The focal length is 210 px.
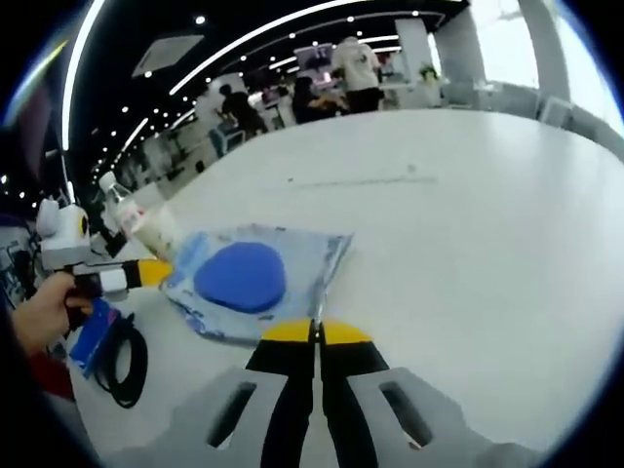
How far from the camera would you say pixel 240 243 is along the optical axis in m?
0.216

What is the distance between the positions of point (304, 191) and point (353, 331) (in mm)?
236

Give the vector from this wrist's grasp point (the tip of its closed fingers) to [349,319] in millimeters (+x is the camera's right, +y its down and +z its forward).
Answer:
(12, 6, 5)

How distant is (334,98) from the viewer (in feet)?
6.659

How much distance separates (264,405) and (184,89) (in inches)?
211.45

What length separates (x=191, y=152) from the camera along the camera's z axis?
373.2 centimetres

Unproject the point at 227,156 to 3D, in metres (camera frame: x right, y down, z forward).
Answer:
(-0.379, -0.317, 0.791)

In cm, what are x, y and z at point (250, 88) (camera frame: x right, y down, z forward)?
(-108.1, -232.7, 268.3)

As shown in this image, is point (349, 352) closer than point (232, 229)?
Yes

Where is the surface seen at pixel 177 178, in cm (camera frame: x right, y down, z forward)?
(-310.2, -115.4, 379.9)

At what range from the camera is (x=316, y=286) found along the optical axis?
159mm

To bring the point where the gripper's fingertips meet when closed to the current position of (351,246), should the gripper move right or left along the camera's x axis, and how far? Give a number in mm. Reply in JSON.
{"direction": "right", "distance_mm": 21}

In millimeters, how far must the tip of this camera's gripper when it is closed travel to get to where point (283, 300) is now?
47

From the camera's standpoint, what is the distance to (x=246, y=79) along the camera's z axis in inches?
101.58

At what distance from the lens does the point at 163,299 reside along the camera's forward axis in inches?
7.77

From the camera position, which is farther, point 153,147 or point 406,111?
point 153,147

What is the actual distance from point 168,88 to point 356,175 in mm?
5215

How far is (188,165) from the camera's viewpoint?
12.529 ft

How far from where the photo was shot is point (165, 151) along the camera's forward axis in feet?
11.477

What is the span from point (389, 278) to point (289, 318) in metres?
0.082

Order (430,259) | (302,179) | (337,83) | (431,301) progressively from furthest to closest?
(337,83) > (302,179) > (430,259) > (431,301)

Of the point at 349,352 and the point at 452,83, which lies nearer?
the point at 349,352

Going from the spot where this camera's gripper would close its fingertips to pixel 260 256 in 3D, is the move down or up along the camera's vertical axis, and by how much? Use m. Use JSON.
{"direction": "up", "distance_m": 0.030}

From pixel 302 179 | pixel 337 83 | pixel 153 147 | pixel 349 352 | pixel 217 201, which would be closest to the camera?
pixel 349 352

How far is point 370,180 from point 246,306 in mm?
219

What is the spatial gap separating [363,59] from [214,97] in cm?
232.4

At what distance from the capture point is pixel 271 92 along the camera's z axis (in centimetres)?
278.1
